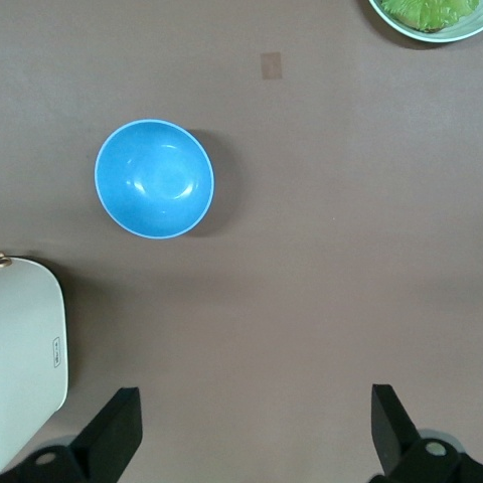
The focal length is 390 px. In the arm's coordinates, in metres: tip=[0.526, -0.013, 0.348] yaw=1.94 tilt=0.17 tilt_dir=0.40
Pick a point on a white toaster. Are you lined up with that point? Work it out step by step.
White toaster: pixel (12, 339)
Where the gripper would land: (273, 223)
Error right in the picture ≈ -0.284 m
Error up in the picture ≈ -0.099 m
Picture right, in the arm's axes = (cos(yaw), sin(yaw)) = (cos(1.94), sin(1.94)) = (-0.361, 0.933)
Picture up, in the arm's axes = (-sin(yaw), cos(yaw)) = (-0.933, -0.361)
Move = error right × picture right + error up × picture up = -0.284 × (-0.361, 0.933) + (-0.099) × (-0.933, -0.361) = (0.195, -0.229) m
Target = tip + move = (0.526, -0.013) + (0.195, -0.229) = (0.721, -0.242) m
Distance to move = √(0.195² + (-0.229)²) = 0.301 m
Lined up (within 0.02 m)? 0.301 ≥ 0.02, so no
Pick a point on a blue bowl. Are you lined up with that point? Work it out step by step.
Blue bowl: pixel (153, 175)
Where the gripper would land: (273, 223)
Error right in the picture ≈ -0.147 m
Error up in the picture ≈ 0.066 m
Picture right, in the arm's axes = (cos(yaw), sin(yaw)) = (cos(1.94), sin(1.94)) = (-0.361, 0.933)
Picture up, in the arm's axes = (-sin(yaw), cos(yaw)) = (-0.933, -0.361)
Move = error right × picture right + error up × picture up = -0.147 × (-0.361, 0.933) + 0.066 × (-0.933, -0.361) = (-0.009, -0.161) m
Target = tip + move = (0.526, -0.013) + (-0.009, -0.161) = (0.517, -0.174) m
Distance to move = √((-0.009)² + (-0.161)²) = 0.161 m
Lined up (within 0.02 m)? 0.161 ≥ 0.02, so no
